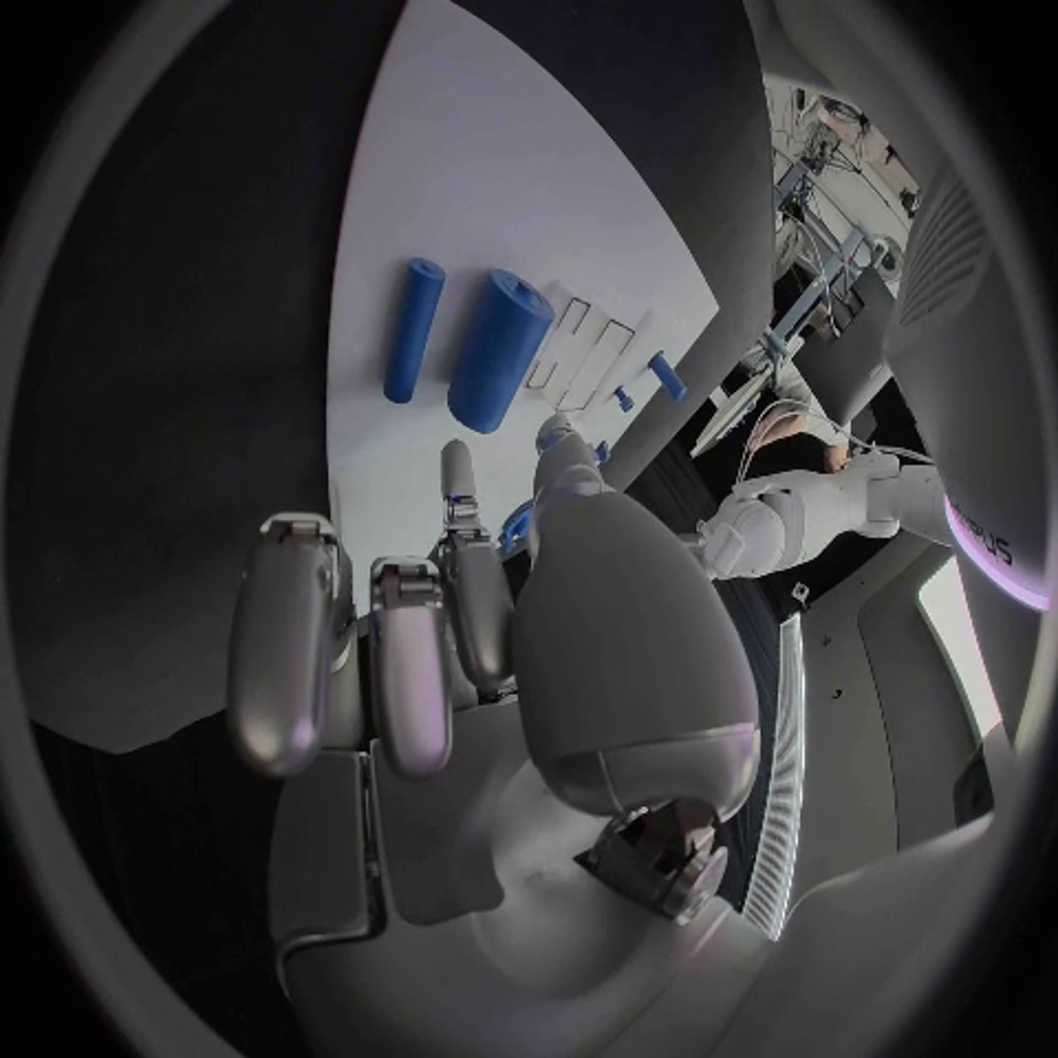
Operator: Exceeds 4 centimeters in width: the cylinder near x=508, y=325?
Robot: No
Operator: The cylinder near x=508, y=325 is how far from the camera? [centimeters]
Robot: 11.2
